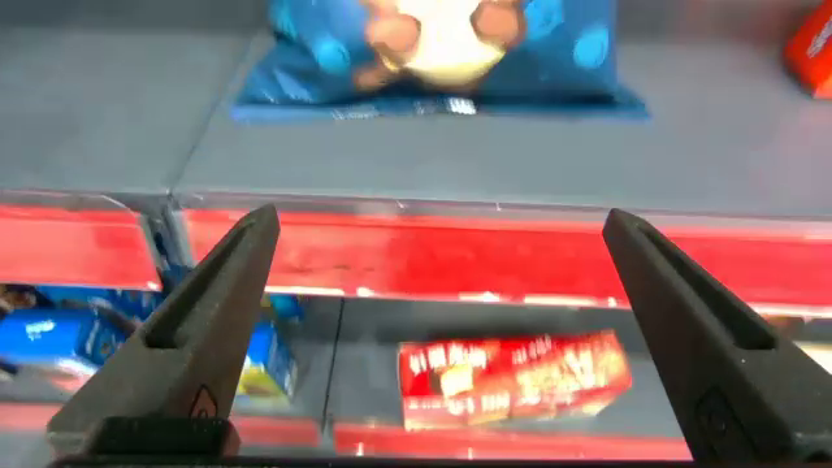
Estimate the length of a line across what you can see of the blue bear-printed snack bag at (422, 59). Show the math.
Real size ≈ 16.5 cm
Opposite edges: (261, 59), (614, 59)
Size in the image = 614 - 261 = 353 px
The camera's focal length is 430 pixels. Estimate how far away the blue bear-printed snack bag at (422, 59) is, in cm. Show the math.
Depth = focal length * real size / size in the image = 430 * 16.5 / 353 = 20.1 cm
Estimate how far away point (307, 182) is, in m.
0.193
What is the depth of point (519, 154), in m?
0.204
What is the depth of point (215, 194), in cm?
18.9
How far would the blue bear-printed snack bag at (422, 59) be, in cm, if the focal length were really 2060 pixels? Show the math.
Depth = focal length * real size / size in the image = 2060 * 16.5 / 353 = 96.3 cm
